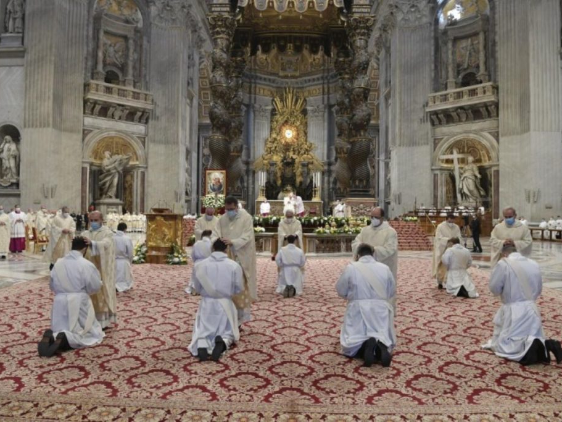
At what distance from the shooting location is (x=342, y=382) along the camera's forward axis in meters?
3.65

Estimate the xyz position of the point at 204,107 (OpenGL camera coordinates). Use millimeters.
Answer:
(-5260, 7130, -31852)

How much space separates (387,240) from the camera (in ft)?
18.4

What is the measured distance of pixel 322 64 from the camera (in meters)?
35.5

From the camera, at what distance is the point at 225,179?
519 inches

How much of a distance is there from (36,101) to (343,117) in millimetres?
13295

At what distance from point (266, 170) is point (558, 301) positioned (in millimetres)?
26861

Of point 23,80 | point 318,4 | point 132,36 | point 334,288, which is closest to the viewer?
point 334,288

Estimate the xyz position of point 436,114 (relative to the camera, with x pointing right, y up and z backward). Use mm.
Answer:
(7847, 4858, -23286)

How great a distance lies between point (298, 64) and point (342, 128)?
2286 centimetres

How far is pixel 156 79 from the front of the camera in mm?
24173

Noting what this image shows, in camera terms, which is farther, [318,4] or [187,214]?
[187,214]

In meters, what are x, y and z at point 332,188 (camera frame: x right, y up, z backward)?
(3.65, 1.63, -32.94)

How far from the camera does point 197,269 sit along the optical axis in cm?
435

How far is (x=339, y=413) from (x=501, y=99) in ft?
69.4

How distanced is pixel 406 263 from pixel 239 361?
8492 millimetres

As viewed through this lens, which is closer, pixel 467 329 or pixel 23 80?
pixel 467 329

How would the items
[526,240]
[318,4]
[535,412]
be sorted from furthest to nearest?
[318,4] > [526,240] > [535,412]

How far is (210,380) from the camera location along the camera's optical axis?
3649 mm

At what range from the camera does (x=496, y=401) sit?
326 cm

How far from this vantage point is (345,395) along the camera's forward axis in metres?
3.38

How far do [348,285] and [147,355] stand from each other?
1.96 metres
